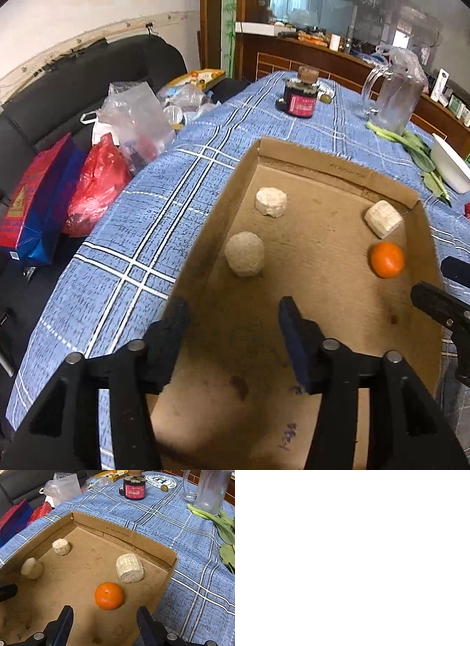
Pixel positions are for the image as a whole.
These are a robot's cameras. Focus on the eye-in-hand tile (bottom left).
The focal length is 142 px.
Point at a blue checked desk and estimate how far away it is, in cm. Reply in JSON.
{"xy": [188, 528], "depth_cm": 25.3}
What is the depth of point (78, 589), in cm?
19.2
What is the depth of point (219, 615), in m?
0.15
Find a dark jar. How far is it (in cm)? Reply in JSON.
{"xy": [134, 485], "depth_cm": 29.4}
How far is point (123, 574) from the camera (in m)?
0.17
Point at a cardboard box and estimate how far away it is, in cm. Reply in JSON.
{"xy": [153, 543], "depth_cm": 18.2}
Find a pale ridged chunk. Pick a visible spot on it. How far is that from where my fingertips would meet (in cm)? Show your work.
Where the fingertips would meet: at (105, 610), depth ≈ 12.9 cm
Pale ridged chunk: at (129, 568), depth ≈ 17.0 cm
Forward = object depth − fingertip depth = 17.0 − 12.9 = 4.1 cm
Right of the fingertips ≈ 2.9 cm
Down from the fingertips ≈ -4.0 cm
Distance = √(forward² + right² + down²) = √(4.1² + 2.9² + (-4.0)²) = 6.4 cm
